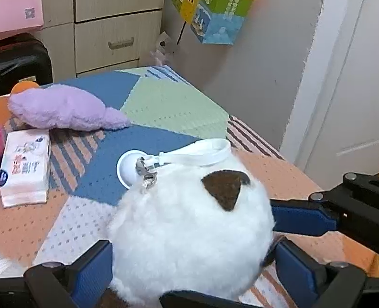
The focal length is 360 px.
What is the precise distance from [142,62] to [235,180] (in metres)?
1.19

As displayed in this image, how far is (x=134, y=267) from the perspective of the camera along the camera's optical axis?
148 mm

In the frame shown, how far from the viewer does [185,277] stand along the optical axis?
5.65 inches

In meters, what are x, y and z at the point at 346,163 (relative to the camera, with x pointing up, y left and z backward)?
(-0.033, -0.559, -1.195)

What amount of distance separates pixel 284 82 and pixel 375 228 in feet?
2.52

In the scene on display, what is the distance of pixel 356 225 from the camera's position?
0.16 m

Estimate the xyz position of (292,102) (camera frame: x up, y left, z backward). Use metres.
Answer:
(0.132, -0.257, -0.865)

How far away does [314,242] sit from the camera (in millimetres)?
283

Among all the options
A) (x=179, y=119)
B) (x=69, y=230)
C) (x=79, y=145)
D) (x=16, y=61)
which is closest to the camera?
(x=69, y=230)

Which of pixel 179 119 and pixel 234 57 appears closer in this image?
pixel 179 119

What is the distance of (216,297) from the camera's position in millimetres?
135

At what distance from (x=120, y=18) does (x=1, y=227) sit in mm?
1035

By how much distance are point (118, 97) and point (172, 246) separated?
1.014 feet

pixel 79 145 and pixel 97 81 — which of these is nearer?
pixel 79 145

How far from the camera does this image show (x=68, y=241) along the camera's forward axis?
25.4cm

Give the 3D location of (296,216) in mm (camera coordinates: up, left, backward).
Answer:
(-33, -57, -181)

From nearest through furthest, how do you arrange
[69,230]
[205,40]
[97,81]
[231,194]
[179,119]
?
[231,194], [69,230], [179,119], [97,81], [205,40]

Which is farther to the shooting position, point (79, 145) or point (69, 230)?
point (79, 145)

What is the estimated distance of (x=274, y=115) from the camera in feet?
3.06

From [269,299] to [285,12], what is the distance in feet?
2.40

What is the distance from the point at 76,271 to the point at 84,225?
0.537 ft

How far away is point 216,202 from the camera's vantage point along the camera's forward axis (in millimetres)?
154

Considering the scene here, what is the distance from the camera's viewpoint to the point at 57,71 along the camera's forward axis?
1101 millimetres
